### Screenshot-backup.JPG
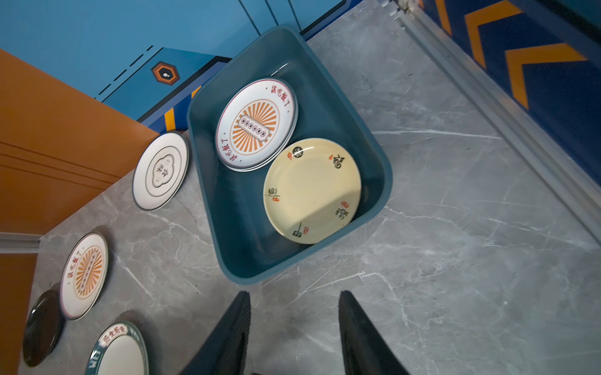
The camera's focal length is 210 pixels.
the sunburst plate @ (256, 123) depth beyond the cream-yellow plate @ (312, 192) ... 3 inches.
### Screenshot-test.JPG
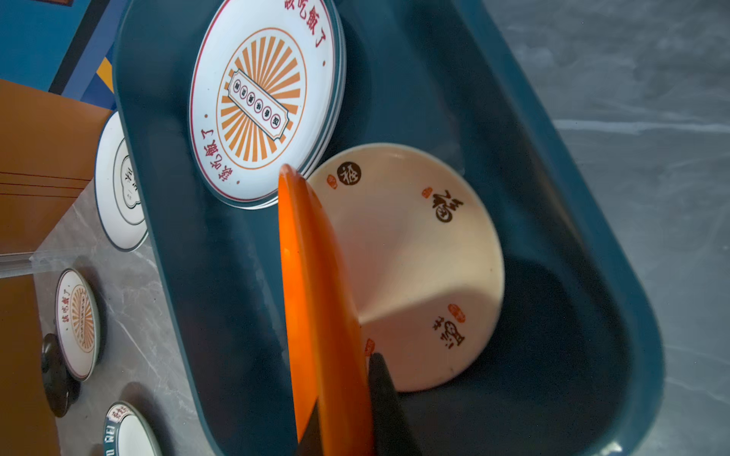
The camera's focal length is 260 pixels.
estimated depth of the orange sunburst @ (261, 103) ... 9 inches.
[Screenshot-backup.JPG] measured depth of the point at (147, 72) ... 16 inches.
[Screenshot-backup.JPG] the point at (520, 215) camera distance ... 9 inches.
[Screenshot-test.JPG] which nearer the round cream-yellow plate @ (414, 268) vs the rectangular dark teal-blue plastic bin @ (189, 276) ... The round cream-yellow plate.
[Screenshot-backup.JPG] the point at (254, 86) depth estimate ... 17 inches.
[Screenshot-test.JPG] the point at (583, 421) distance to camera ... 4 inches.
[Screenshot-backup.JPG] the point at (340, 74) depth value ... 15 inches.
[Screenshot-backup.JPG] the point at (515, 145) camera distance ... 10 inches.
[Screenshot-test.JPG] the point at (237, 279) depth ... 9 inches.
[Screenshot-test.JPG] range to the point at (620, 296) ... 3 inches.
